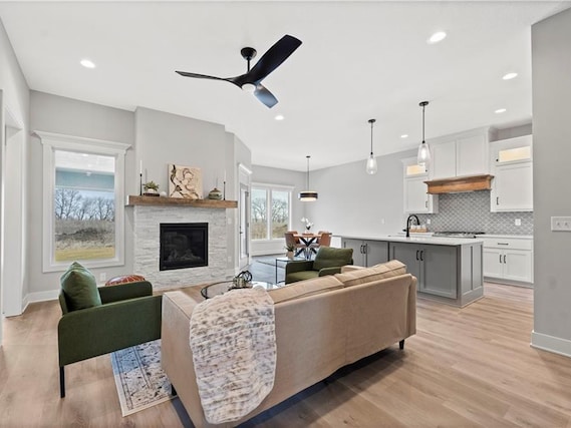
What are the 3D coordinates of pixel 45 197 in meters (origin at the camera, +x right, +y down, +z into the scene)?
(-3.44, -0.23, 3.84)

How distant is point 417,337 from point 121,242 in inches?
171

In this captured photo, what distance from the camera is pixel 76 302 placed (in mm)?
1815

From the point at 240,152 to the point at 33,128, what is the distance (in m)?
3.55

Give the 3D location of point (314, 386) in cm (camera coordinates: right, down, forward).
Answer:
(20, 123, 201)

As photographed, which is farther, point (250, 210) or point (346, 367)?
point (250, 210)

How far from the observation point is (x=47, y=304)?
3671 millimetres

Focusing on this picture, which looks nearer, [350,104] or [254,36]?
[254,36]

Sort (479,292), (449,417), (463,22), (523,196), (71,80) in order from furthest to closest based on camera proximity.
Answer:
(523,196) → (479,292) → (71,80) → (463,22) → (449,417)

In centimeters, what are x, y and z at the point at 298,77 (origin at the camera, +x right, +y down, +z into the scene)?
(15, -169, 346)

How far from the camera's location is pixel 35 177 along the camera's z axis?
379 centimetres

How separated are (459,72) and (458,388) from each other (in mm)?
3365

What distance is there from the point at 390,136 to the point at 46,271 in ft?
21.5

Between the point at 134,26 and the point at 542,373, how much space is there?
4477 mm

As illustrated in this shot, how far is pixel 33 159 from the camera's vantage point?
12.3 ft

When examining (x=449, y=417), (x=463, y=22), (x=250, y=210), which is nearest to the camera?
(x=449, y=417)

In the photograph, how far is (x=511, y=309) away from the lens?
3.79 m

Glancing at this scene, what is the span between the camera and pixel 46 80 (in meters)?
3.49

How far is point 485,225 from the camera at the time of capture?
5.81 m

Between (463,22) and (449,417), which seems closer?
(449,417)

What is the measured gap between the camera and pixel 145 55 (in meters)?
2.94

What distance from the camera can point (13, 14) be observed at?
2352 mm

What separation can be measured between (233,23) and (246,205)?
487cm
